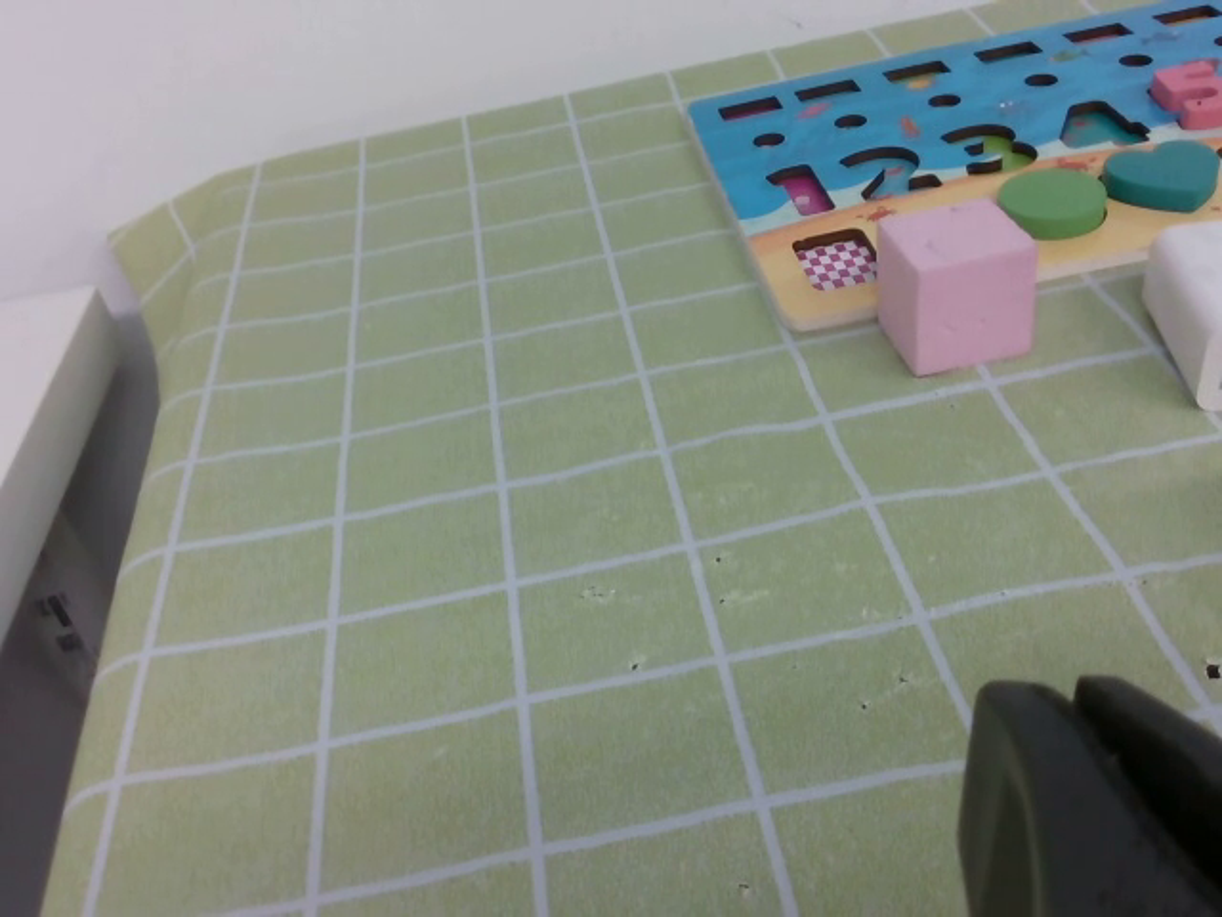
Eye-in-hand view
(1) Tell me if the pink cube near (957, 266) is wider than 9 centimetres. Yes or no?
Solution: No.
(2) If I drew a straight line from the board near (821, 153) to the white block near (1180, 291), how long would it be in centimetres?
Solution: 17.3
